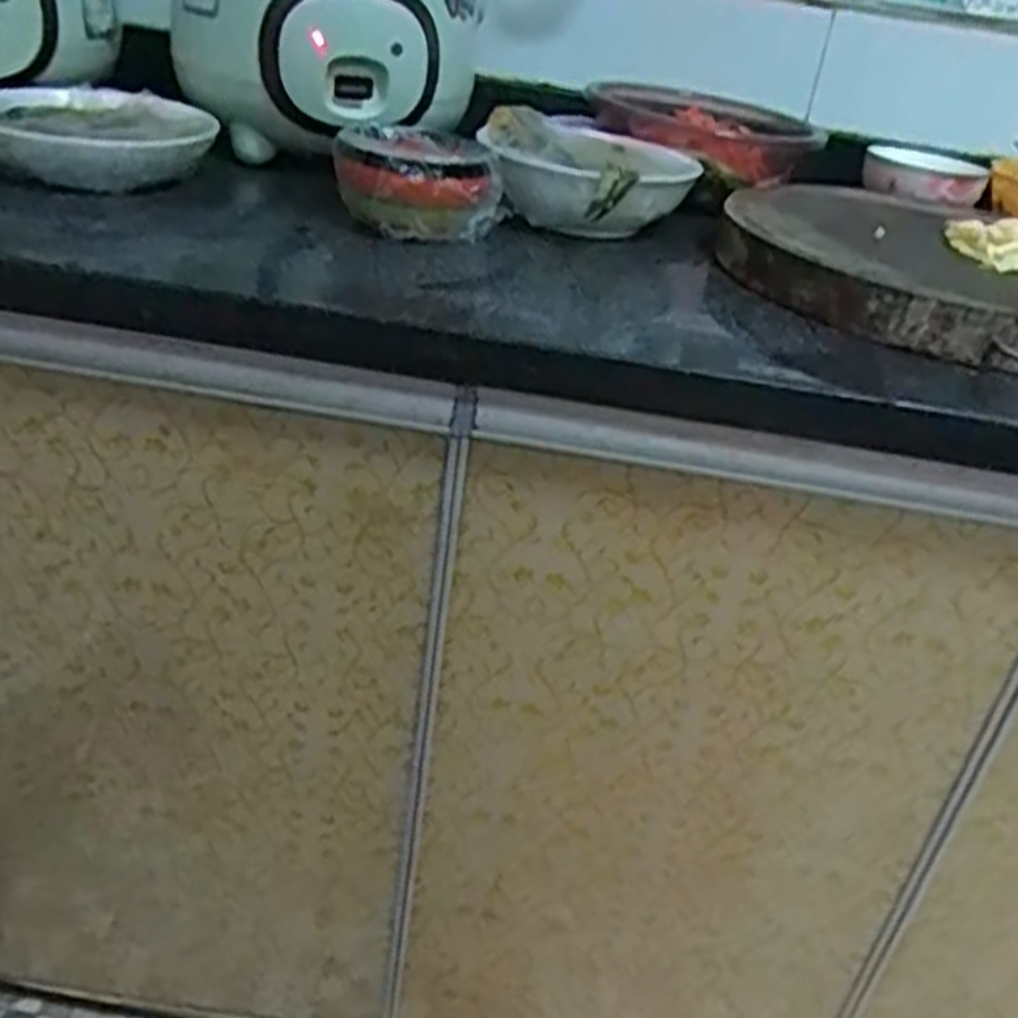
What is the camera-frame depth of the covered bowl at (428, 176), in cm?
74.5
